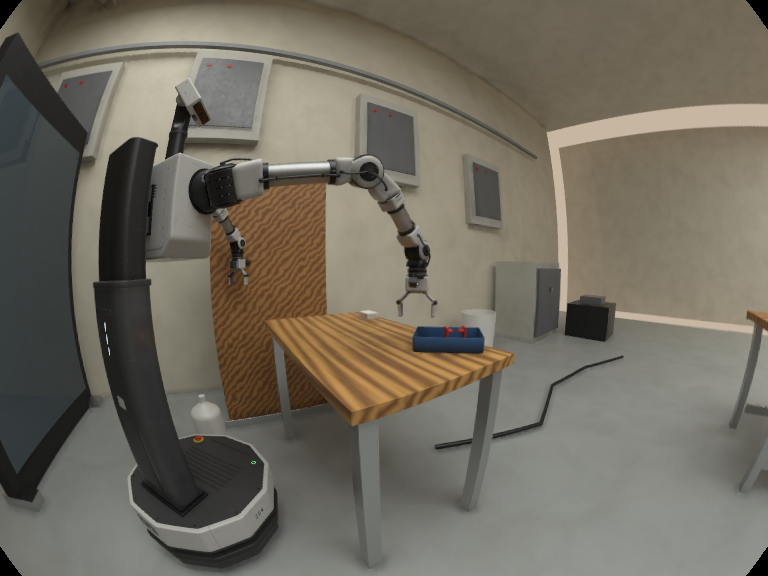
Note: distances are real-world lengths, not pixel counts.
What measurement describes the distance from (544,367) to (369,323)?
195.6 cm

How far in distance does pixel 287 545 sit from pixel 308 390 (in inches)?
42.09

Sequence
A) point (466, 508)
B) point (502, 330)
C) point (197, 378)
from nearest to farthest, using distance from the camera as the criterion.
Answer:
point (466, 508) → point (197, 378) → point (502, 330)

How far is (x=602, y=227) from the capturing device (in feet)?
15.988

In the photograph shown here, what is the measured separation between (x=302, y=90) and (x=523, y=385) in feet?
10.447

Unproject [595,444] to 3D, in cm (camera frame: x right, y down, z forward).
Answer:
(115.3, 85.3, 104.1)

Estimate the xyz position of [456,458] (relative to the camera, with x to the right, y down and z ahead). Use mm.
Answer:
(361, 849, 1179)

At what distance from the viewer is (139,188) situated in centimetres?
46.2

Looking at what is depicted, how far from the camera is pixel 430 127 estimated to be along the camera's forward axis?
285.9 centimetres

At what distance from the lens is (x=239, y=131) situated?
5.629 feet

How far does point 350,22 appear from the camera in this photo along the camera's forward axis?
2.166 m

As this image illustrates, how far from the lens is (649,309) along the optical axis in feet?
13.127

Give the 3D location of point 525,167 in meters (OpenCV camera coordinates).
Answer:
(2.437, -2.075, 4.071)

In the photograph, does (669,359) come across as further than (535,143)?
No

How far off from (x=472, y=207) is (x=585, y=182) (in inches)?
174.88

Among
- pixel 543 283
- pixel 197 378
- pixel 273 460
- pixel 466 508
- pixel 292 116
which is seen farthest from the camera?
pixel 543 283

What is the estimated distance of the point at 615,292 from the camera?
4714 millimetres

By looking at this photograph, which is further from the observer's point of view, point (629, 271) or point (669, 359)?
point (629, 271)

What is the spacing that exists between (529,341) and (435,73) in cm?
365.7

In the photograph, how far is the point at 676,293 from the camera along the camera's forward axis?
3.439m

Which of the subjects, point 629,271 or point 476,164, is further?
point 629,271

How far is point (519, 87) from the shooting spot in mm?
3446

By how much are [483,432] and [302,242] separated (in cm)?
136.5
